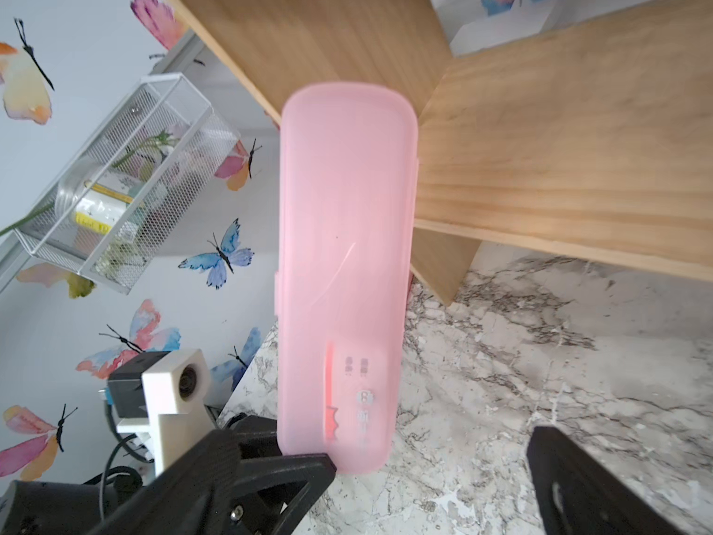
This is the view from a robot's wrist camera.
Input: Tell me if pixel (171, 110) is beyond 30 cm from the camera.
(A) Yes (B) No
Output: (A) Yes
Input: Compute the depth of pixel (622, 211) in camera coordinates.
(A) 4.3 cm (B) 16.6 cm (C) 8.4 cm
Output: (B) 16.6 cm
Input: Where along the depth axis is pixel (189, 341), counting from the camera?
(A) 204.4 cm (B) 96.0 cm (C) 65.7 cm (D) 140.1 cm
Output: (C) 65.7 cm
